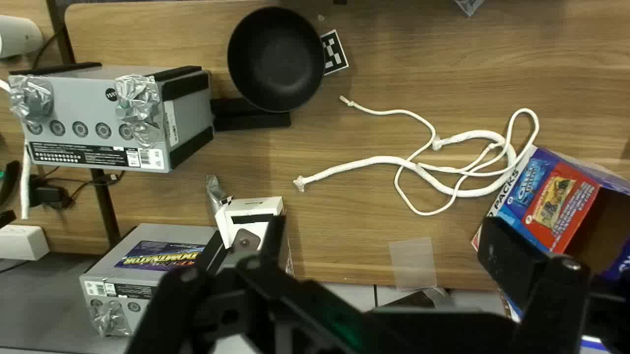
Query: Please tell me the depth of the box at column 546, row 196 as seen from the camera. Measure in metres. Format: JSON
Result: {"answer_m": 0.585}
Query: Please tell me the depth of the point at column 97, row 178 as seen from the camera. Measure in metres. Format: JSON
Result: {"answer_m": 0.819}
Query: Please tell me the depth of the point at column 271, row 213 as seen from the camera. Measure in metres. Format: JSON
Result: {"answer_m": 0.748}
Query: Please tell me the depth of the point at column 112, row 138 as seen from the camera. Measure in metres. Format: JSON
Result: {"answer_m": 0.534}
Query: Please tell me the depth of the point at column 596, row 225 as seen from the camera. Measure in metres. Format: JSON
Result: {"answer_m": 0.692}
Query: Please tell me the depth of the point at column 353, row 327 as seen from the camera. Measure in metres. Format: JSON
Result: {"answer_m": 0.082}
